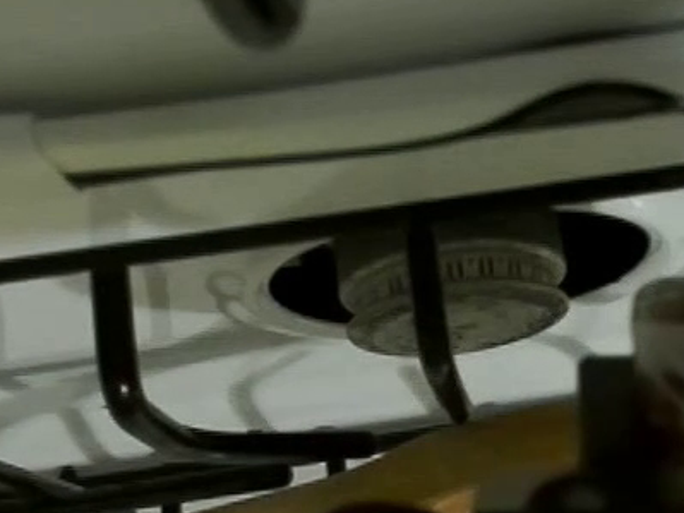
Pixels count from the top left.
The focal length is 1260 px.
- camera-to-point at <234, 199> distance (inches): 8.1
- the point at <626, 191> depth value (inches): 8.4
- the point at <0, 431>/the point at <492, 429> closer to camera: point at <492, 429>
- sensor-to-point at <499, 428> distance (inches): 10.0
